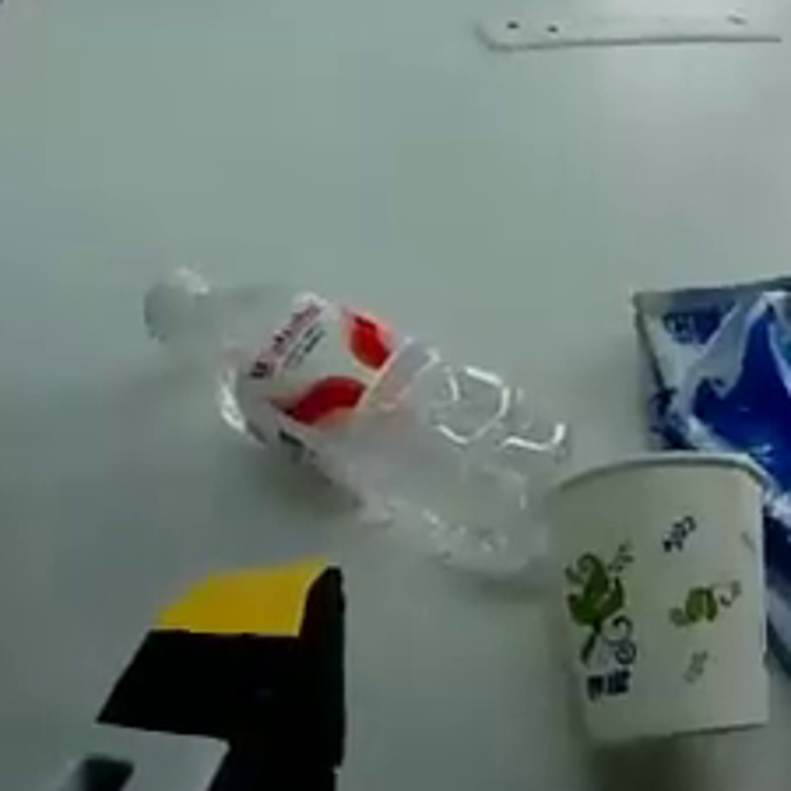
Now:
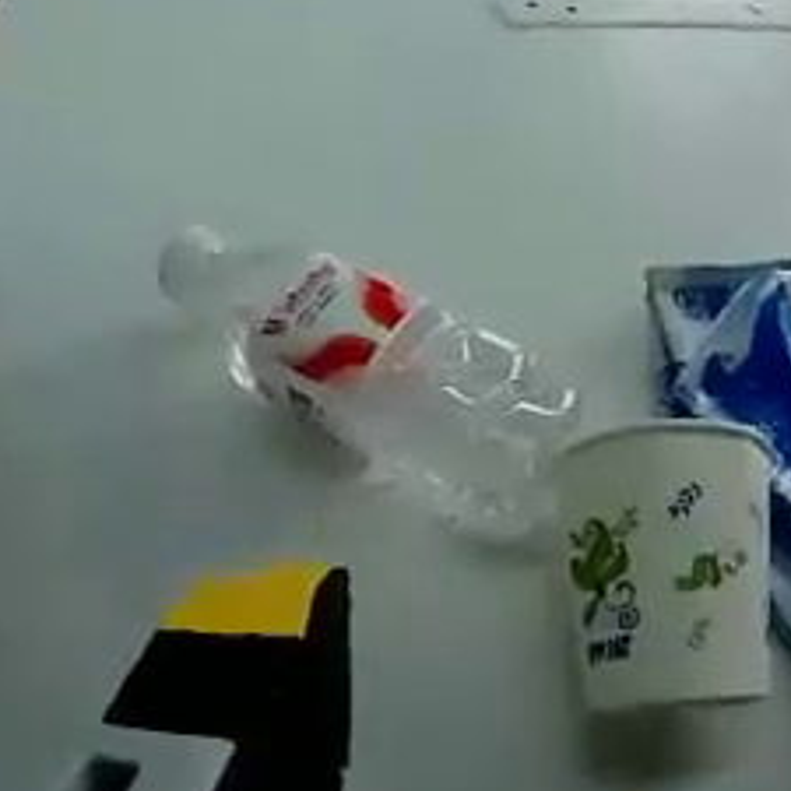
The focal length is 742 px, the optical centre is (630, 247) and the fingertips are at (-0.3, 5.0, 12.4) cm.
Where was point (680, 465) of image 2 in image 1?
[673, 498]
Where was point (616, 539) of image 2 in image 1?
[612, 574]
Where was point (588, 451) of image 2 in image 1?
[582, 486]
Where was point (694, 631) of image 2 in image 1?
[692, 664]
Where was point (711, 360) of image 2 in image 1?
[703, 385]
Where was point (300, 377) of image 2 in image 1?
[290, 420]
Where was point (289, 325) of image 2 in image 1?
[276, 368]
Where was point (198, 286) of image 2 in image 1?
[186, 328]
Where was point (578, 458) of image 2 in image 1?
[571, 494]
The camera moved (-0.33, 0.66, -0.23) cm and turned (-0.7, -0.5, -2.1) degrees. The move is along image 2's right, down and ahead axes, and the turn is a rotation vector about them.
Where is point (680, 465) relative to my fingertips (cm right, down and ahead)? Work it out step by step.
Match in image 1: (673, 498)
Lens distortion: too large to triangulate
Estimated depth ~ 20.3 cm
Right of the camera ~ 1.4 cm
Down from the camera ~ 6.2 cm
From the fingertips = (right, down, depth) - fingertips = (1.4, 6.2, 20.3) - (-0.3, 5.0, 12.4) = (1.7, 1.2, 7.9) cm
Between the fingers? no
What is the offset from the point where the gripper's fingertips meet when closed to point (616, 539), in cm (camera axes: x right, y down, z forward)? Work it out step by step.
Match in image 1: (612, 574)
Lens distortion: too large to triangulate
Estimated depth ~ 19.4 cm
Right of the camera ~ -0.4 cm
Down from the camera ~ 8.1 cm
From the fingertips = (right, down, depth) - fingertips = (-0.4, 8.1, 19.4) - (-0.3, 5.0, 12.4) = (-0.1, 3.1, 7.0) cm
Between the fingers? no
